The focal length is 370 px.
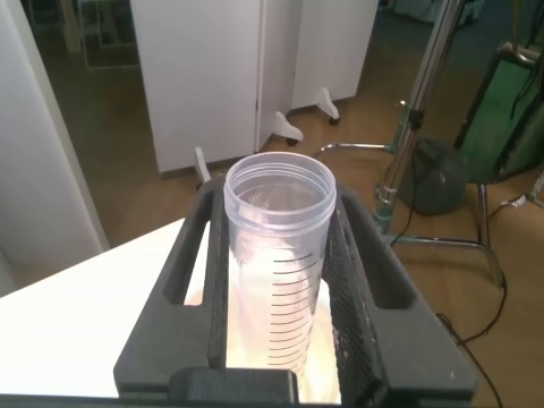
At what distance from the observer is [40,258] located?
1054 mm

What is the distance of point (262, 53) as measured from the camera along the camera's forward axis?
4.100 feet

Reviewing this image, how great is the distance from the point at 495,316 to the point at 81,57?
2460 mm

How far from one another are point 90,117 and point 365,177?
1.32 m

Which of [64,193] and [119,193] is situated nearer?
[64,193]

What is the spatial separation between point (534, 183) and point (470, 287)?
710 millimetres

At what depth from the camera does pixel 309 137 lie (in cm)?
173.1

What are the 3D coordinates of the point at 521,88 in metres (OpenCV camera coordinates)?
(0.820, -0.379, 1.271)

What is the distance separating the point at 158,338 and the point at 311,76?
71.35 inches

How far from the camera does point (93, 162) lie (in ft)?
4.88

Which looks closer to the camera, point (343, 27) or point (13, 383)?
point (13, 383)

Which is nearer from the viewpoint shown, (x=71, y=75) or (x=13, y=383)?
(x=13, y=383)

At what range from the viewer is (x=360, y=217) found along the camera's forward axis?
11.0cm

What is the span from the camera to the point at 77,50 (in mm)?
2258

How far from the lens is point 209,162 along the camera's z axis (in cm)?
146.4

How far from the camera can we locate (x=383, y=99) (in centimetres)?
208.3

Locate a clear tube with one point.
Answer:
(275, 261)

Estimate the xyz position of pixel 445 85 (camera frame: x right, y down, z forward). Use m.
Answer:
(1.023, -0.700, 2.252)
